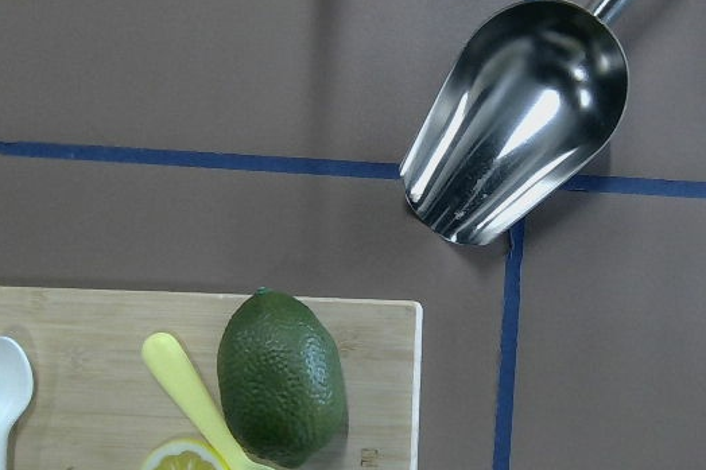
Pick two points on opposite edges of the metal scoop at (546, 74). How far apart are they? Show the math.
True size: about 9.4 cm
Edges: (475, 34), (620, 116)
Apparent size = sqrt((620 - 475)^2 + (116 - 34)^2) = 167 px
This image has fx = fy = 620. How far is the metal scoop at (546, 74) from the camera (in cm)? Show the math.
Depth = focal length * true size / apparent size = 620 * 9.4 / 167 = 34.9 cm
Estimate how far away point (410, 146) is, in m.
0.378
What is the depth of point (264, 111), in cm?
39.9
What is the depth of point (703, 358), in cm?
37.1
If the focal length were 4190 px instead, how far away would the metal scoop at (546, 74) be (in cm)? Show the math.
Depth = focal length * true size / apparent size = 4190 * 9.4 / 167 = 235.8 cm
